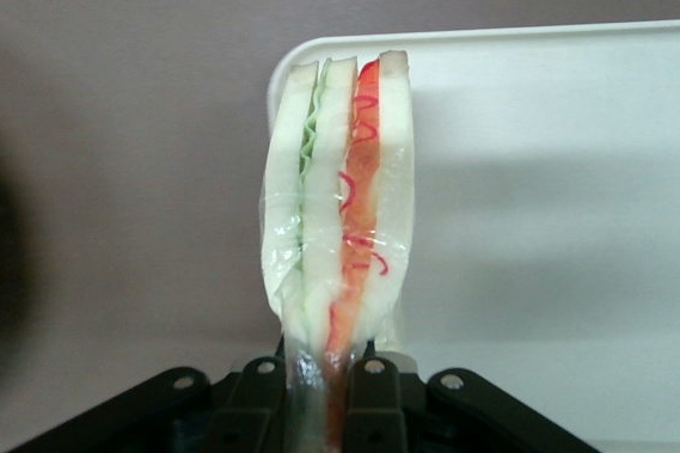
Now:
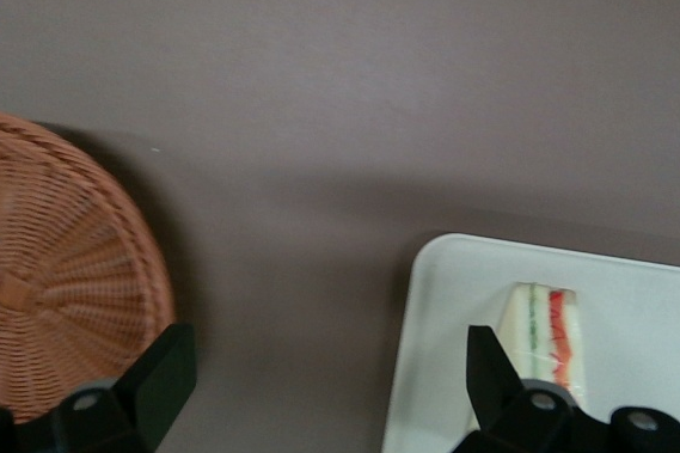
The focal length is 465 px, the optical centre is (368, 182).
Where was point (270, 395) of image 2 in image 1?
[137, 320]
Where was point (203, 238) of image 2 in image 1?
[0, 127]
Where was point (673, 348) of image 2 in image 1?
[672, 158]
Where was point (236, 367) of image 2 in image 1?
[86, 291]
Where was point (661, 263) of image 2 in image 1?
[631, 31]
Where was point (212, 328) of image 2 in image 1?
[43, 245]
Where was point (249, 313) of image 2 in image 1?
[82, 217]
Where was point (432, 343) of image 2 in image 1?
hidden
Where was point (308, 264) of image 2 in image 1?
[139, 135]
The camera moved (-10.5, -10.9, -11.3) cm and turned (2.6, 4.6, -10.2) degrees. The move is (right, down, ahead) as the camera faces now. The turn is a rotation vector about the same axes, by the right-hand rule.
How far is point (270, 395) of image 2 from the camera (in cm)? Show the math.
In image 1: (137, 320)
Lens distortion: small
With the camera's turn undone = (137, 320) rotated by (-2.6, -4.6, 10.2) degrees = (61, 301)
Parallax in x = 61 − 270 = -209 px
Pixels from centre = 61 − 368 = -307 px
Depth = (focal length × move right − pixels from centre × move ahead) ÷ parallax = (465 × (-10.5) − (-307) × (-11.3)) ÷ (-209) = (-4882.5 − 3469.1) ÷ (-209) = -8351.6 ÷ (-209) = 40.0 cm
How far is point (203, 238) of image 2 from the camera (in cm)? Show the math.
In image 1: (0, 127)
Lens distortion: small
With the camera's turn undone = (0, 127) rotated by (-2.6, -4.6, 10.2) degrees = (-46, 74)
Parallax in x = -46 − 203 = -249 px
Pixels from centre = -46 − 368 = -414 px
Depth = (focal length × move right − pixels from centre × move ahead) ÷ parallax = (465 × (-10.5) − (-414) × (-11.3)) ÷ (-249) = (-4882.5 − 4678.2) ÷ (-249) = -9560.7 ÷ (-249) = 38.4 cm
